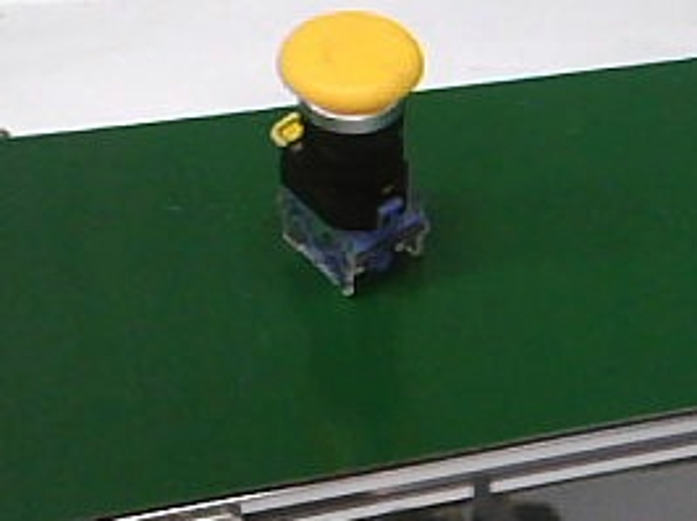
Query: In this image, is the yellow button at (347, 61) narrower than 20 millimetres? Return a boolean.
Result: false
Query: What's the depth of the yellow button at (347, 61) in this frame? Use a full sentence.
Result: The yellow button at (347, 61) has a depth from the camera of 31.8 centimetres.
